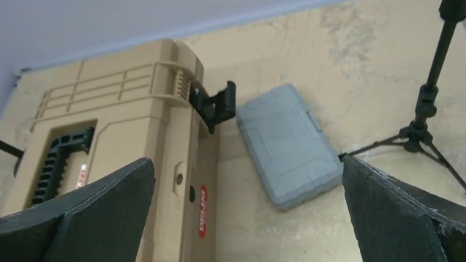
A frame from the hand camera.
Measured along the approach axis, the fingertips are short of the tan hard plastic case at column 118, row 93 by 23.4 cm.
To center on the tan hard plastic case at column 118, row 93, the arm must translate left.
